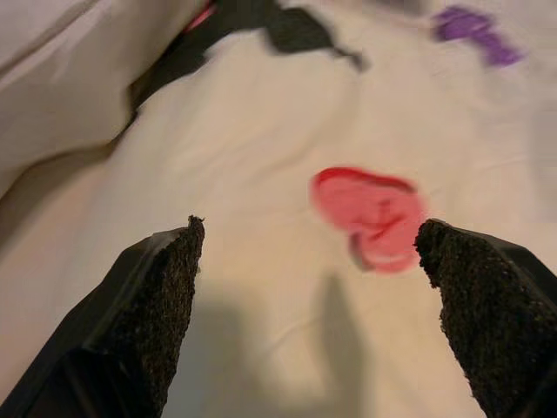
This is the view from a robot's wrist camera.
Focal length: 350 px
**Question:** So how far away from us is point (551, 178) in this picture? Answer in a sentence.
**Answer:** In this image, the depth of point (551, 178) is roughly 11.3 inches.

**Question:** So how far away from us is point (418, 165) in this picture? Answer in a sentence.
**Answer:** In this image, the depth of point (418, 165) is roughly 9.5 inches.

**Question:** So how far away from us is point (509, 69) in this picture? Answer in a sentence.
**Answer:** In this image, the depth of point (509, 69) is roughly 15.1 inches.

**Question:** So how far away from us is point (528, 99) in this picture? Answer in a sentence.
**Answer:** In this image, the depth of point (528, 99) is roughly 14.1 inches.

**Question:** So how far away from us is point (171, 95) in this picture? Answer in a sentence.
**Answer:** In this image, the depth of point (171, 95) is roughly 9.1 inches.

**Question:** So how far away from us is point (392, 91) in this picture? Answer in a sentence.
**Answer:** In this image, the depth of point (392, 91) is roughly 11.2 inches.

